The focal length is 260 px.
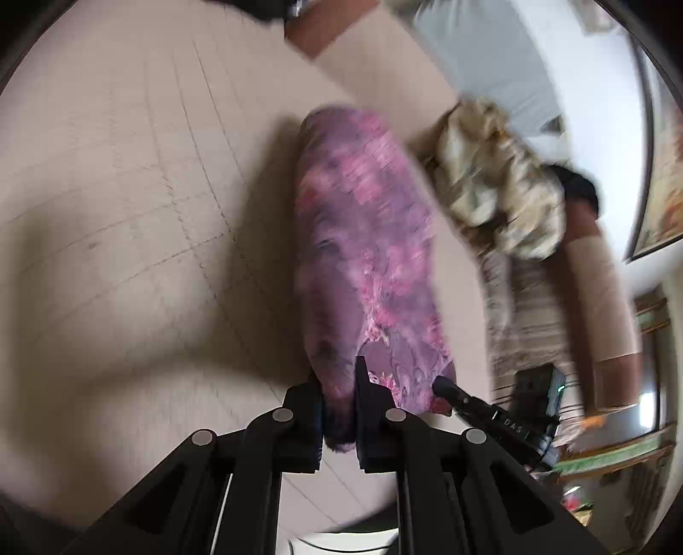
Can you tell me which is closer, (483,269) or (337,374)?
(337,374)

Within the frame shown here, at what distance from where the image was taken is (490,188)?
1.805 ft

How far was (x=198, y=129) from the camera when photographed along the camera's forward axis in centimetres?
18.6

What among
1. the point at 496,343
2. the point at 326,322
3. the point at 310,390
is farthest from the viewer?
the point at 496,343

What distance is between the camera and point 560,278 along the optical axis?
0.676 m

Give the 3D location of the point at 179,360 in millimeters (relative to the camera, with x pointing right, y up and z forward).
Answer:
(-104, -44, 145)

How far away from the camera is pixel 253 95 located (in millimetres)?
246

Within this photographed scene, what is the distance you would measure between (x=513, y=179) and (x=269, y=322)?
648 mm

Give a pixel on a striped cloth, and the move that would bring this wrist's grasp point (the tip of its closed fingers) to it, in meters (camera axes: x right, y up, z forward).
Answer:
[529, 320], offset (0.602, -0.053, 0.522)

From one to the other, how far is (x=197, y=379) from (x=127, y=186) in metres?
0.150

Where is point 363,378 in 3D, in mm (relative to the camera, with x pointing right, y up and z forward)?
(11, -34, 99)

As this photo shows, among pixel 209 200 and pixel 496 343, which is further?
pixel 496 343

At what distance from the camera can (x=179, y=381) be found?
142 mm

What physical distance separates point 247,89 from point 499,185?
607mm

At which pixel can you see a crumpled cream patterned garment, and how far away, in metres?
[495, 179], 0.538 metres

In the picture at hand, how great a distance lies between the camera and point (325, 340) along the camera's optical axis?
0.358 feet

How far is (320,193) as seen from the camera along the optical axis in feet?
0.534

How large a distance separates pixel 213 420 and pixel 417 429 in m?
0.144

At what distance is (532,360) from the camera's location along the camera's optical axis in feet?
1.903
